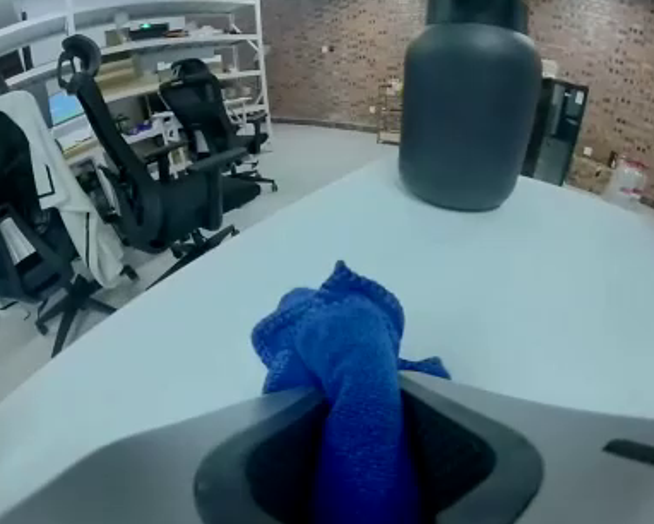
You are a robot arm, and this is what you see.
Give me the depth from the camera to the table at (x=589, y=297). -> approximately 0.138 meters
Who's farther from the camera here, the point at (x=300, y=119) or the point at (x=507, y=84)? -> the point at (x=300, y=119)
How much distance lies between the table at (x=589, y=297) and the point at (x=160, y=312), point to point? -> approximately 0.309 meters
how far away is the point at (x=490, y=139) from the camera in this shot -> approximately 0.188 meters
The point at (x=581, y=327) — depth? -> approximately 0.121 meters
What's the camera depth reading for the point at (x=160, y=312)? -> approximately 0.159 meters
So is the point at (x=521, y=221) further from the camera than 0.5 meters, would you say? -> no
